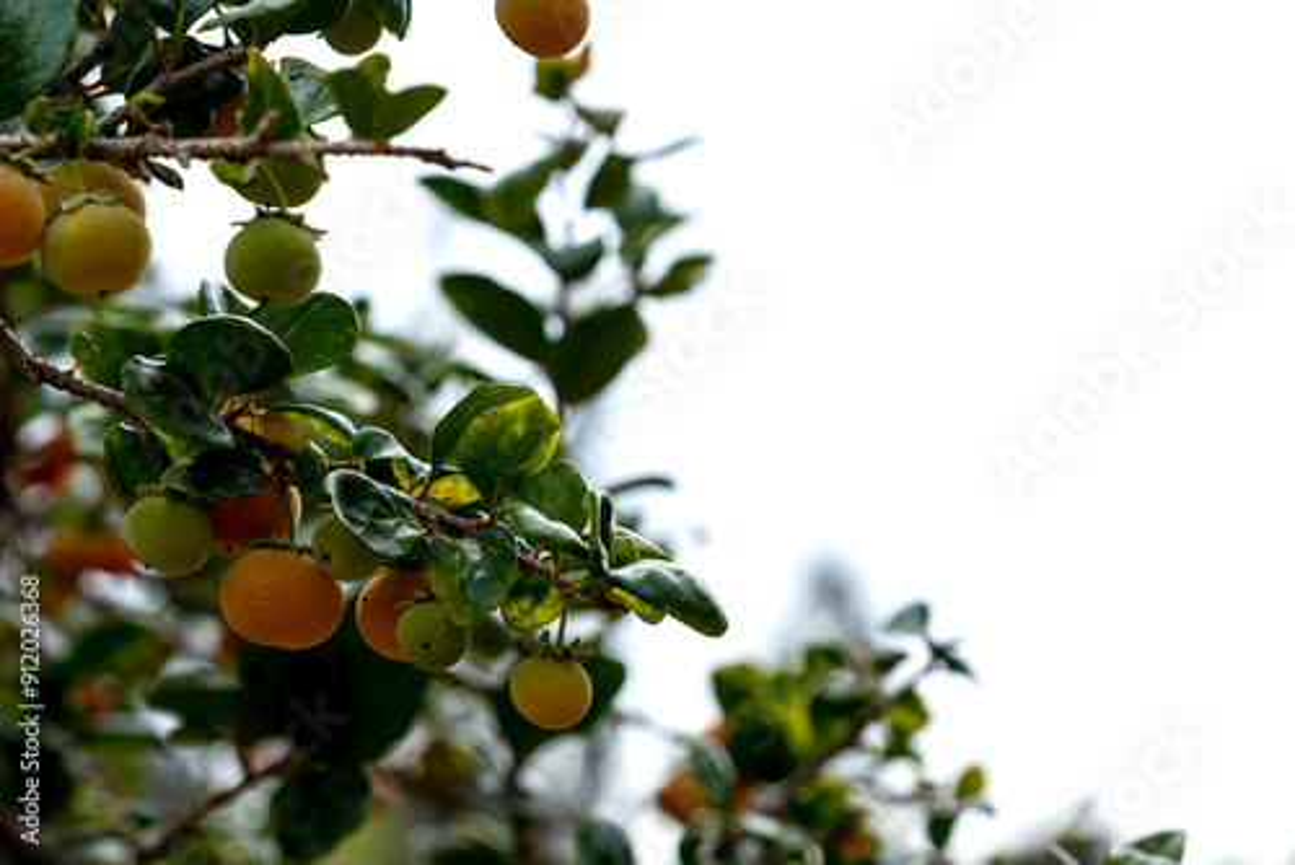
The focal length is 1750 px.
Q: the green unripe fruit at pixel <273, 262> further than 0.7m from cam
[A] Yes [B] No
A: B
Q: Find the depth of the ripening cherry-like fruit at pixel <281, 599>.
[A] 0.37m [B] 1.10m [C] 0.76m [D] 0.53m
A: A
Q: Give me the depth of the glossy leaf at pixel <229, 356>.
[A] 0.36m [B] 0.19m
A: A
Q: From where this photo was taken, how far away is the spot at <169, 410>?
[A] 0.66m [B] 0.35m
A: B
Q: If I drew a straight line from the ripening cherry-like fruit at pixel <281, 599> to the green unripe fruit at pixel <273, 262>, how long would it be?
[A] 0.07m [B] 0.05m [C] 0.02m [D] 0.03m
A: A
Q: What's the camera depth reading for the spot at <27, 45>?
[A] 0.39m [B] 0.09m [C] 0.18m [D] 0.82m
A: A
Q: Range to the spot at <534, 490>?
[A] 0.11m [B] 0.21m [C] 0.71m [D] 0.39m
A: D
